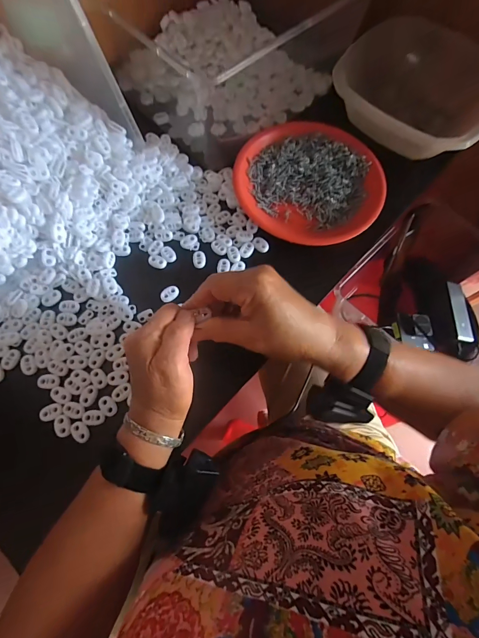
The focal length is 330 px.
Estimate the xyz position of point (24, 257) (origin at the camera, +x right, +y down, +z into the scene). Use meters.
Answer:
(-0.245, -0.071, 0.371)

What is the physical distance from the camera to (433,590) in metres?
0.17

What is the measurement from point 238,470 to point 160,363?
0.585 ft

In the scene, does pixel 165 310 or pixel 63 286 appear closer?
pixel 165 310

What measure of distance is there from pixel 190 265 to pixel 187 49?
36.5 centimetres

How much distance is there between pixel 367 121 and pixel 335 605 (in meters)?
0.52

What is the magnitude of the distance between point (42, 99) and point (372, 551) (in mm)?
521

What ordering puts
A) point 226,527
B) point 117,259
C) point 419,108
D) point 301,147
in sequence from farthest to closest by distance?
point 419,108, point 301,147, point 117,259, point 226,527

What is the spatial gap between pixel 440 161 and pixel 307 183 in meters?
0.20

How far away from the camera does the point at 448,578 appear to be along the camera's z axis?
6.77 inches

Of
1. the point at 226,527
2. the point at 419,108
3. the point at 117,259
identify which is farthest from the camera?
the point at 419,108

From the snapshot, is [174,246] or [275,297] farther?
[174,246]

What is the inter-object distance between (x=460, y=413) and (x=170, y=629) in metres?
0.27

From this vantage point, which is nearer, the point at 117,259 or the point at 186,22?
the point at 117,259

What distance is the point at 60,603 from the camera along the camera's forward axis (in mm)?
241

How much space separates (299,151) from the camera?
1.463 ft

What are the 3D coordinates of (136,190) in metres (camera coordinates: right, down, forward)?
(-0.130, -0.162, 0.409)

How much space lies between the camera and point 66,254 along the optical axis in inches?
15.17

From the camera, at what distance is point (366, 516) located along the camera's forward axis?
8.22 inches

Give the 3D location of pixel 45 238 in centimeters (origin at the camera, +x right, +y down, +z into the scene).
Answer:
(-22.8, -9.4, 38.2)

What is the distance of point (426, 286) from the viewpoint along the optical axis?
0.69m

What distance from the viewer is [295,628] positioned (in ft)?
0.58

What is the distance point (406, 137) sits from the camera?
0.42 m
